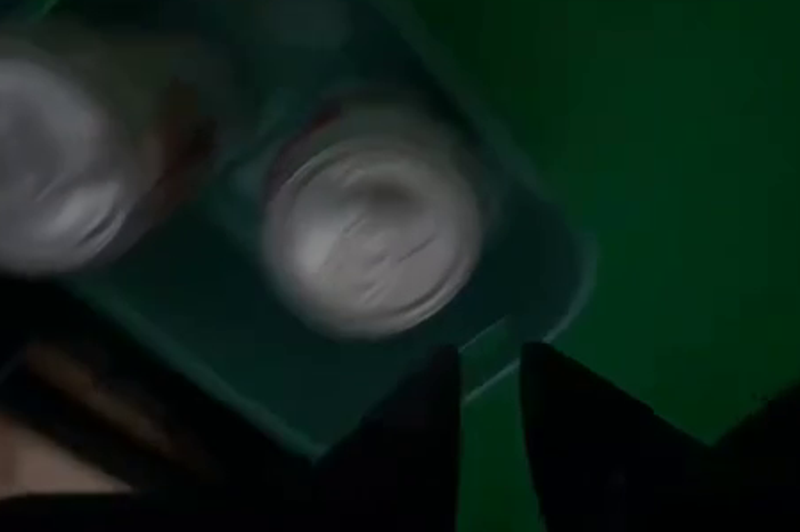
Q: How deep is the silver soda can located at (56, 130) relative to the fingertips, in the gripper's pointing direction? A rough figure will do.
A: 5 cm
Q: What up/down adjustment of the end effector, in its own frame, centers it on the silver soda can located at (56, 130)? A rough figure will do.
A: Up by 4 cm
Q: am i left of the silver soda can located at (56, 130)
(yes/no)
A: No
